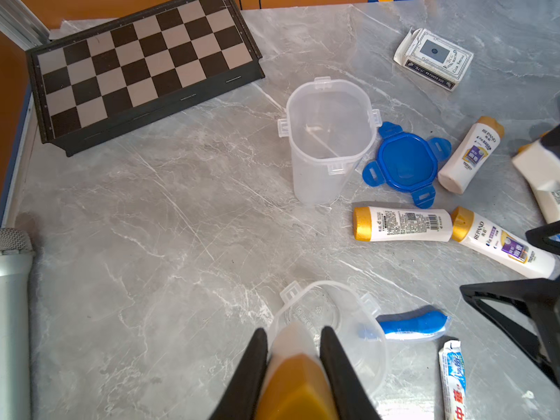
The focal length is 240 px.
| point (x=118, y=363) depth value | 29.2 centimeters. |
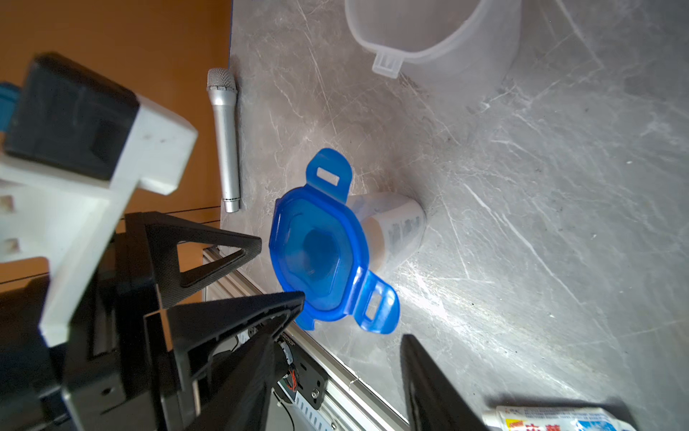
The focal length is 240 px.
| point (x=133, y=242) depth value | 13.2 centimeters. |
